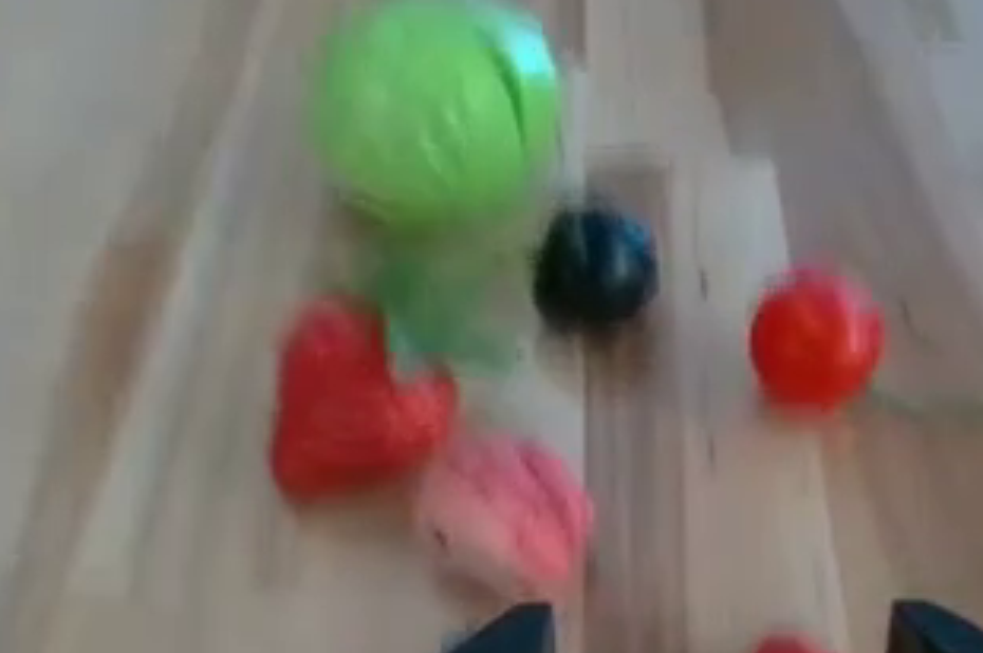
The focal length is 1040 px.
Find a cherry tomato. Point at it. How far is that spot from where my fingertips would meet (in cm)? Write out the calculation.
Where the fingertips would meet: pixel (737, 641), depth ≈ 10.9 cm
Cherry tomato: pixel (819, 328), depth ≈ 18.3 cm
Forward = object depth - fingertip depth = 18.3 - 10.9 = 7.4 cm
Right of the fingertips ≈ 2.2 cm
Down from the fingertips ≈ -4.3 cm
Straight-line distance = √(forward² + right² + down²) = √(7.4² + 2.2² + (-4.3)²) = 8.8 cm
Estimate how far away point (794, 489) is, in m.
0.186
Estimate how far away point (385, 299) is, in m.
0.171
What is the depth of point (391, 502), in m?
0.182
